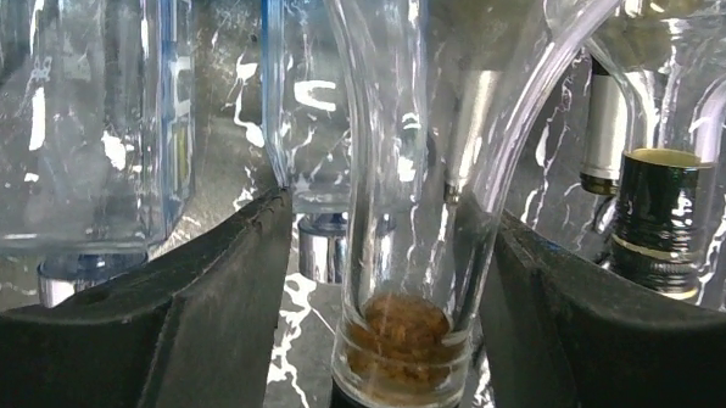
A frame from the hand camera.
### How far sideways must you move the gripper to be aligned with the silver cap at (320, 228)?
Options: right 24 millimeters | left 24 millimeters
left 24 millimeters

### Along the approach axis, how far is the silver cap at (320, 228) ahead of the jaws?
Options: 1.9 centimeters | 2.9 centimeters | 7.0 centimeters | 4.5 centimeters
2.9 centimeters

